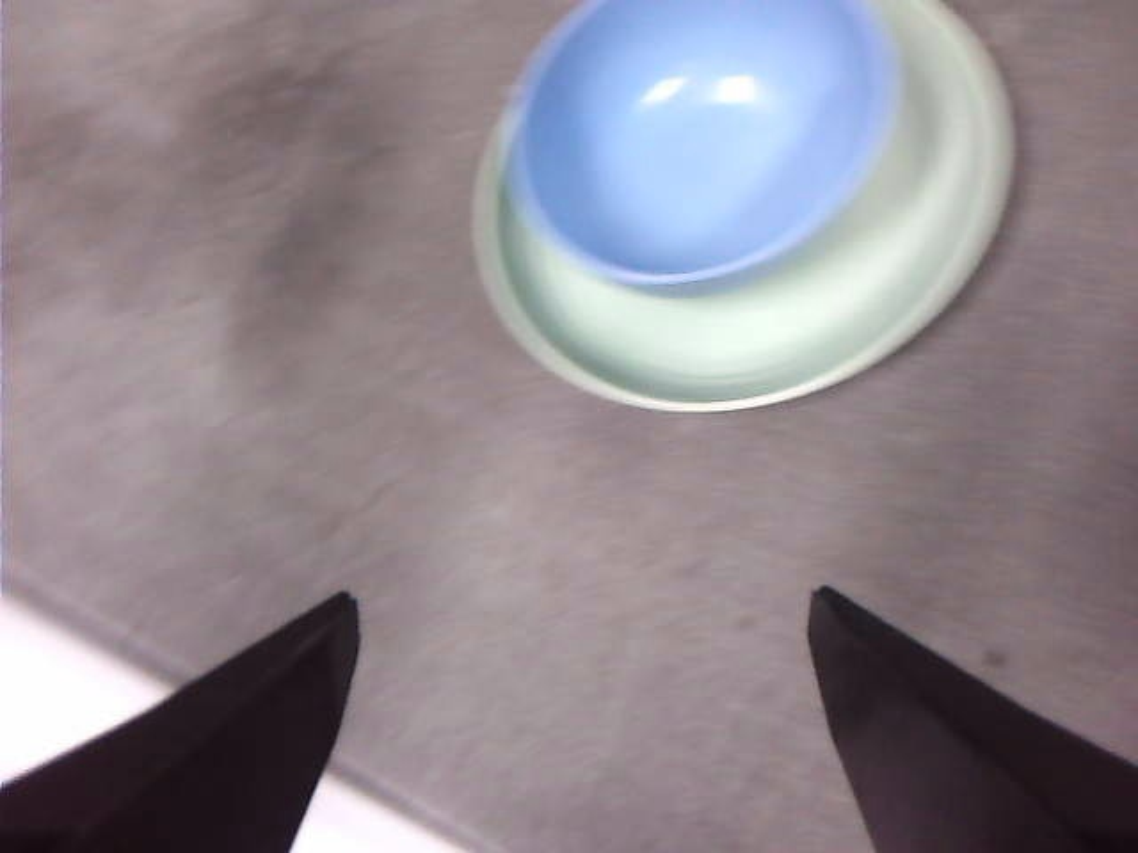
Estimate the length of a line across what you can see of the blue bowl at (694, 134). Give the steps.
Actual span ≈ 13.7 cm
Opposite edges: (512, 143), (881, 143)
Apparent span = 881 − 512 = 369 px
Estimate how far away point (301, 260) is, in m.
0.390
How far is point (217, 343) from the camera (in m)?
0.391
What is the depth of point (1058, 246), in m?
0.296
